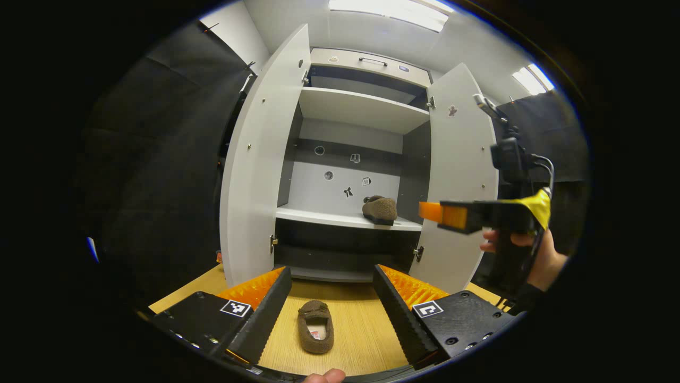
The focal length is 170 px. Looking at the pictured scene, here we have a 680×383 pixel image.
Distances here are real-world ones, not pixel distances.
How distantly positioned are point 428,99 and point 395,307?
0.711m

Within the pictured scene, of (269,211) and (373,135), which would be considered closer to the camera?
(269,211)

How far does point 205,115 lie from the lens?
0.625 meters

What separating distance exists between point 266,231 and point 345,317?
0.363 metres

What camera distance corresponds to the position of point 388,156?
76.5 cm

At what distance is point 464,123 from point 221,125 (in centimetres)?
118.3

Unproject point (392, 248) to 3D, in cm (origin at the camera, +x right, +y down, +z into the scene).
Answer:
(25.0, 28.9, 71.8)

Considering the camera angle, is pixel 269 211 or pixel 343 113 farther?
pixel 343 113

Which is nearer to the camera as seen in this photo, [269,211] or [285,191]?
[269,211]

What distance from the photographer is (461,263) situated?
0.298 meters

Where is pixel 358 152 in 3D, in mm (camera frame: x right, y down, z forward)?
(89, -207, 752)

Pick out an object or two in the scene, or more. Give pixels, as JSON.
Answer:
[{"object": "tabletop", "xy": [366, 340]}]

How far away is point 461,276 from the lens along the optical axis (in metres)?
0.282

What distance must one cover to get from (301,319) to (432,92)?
3.090 feet

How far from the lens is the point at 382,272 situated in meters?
0.129

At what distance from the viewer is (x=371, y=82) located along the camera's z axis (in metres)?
0.579

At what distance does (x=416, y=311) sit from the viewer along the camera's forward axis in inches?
2.46

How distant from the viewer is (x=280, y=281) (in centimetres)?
11.6
